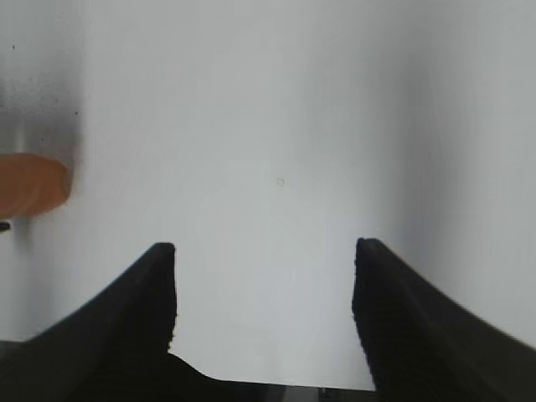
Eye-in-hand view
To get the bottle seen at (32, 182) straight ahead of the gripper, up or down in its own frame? down
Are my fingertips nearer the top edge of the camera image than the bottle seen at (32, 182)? no
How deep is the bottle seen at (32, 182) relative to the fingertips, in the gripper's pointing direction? around 23.5 cm
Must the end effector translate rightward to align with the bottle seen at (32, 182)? no
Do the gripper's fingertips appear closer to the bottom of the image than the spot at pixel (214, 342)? no
